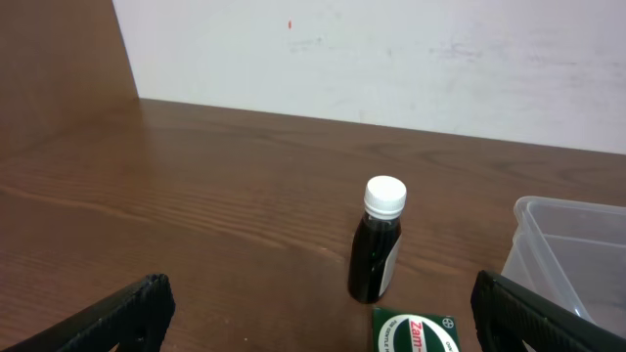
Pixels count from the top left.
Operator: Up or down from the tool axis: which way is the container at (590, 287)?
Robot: down
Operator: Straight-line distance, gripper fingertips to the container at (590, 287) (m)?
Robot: approx. 0.312 metres
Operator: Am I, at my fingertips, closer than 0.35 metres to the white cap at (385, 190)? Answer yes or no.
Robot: yes
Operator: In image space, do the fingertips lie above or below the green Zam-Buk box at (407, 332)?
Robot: above
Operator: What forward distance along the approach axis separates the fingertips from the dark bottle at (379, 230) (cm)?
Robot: approx. 12.6 centimetres
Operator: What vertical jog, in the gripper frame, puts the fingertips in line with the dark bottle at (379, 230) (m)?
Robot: 0.068 metres down
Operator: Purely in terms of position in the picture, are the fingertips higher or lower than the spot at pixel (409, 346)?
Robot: higher
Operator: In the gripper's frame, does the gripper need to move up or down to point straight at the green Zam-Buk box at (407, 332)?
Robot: down
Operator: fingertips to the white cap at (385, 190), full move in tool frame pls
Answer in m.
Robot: 0.051 metres right, 0.038 metres down, 0.131 metres forward
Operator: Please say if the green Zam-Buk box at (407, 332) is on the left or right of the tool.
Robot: right
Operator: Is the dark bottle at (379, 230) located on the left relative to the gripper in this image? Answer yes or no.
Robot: no
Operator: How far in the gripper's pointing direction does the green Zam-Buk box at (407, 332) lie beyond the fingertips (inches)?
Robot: approx. 3.3 inches
